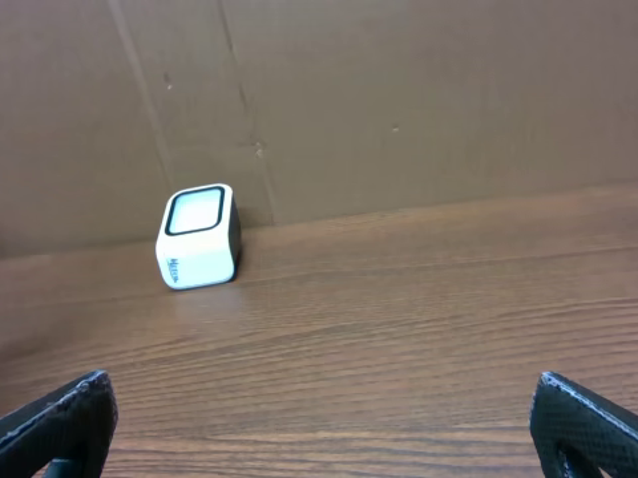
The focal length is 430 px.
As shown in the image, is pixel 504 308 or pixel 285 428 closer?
pixel 285 428

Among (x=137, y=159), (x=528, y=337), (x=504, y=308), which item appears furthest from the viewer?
(x=137, y=159)

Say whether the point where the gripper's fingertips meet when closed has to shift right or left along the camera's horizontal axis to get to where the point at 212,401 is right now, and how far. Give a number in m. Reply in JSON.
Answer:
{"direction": "left", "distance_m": 0.086}

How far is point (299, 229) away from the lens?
62.1 centimetres

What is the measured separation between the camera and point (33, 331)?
50.3 cm

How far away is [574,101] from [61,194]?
74.5cm

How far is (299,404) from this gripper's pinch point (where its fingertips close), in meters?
0.25

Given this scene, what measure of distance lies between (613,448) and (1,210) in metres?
0.86

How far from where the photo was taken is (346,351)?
37.3 centimetres

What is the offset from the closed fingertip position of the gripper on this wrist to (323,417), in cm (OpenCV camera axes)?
(0.3, 9.6, 21.9)

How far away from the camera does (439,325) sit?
0.38m

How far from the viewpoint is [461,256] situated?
18.64 inches

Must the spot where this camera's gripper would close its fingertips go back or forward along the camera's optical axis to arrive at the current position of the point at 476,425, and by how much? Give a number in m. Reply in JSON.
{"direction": "forward", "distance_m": 0.189}

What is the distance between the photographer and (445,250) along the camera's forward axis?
491mm

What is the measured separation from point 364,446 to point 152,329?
273 millimetres

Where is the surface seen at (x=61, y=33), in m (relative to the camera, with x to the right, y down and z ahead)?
(-0.341, -0.273, 0.568)

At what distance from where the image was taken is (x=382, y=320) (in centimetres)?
40.0

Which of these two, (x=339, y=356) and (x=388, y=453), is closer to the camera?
(x=388, y=453)

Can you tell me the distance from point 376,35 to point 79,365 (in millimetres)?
494

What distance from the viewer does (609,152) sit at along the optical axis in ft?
1.79

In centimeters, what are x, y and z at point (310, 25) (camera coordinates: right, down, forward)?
(-1.0, -26.2, 52.7)

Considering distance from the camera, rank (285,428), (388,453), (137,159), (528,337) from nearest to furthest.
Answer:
(388,453) → (285,428) → (528,337) → (137,159)

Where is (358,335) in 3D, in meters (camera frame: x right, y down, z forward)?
(0.035, 0.087, 0.388)

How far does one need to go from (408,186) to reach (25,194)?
0.60m

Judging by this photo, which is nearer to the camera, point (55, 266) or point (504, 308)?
point (504, 308)

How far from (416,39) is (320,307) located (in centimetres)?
34.2

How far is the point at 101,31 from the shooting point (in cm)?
56.0
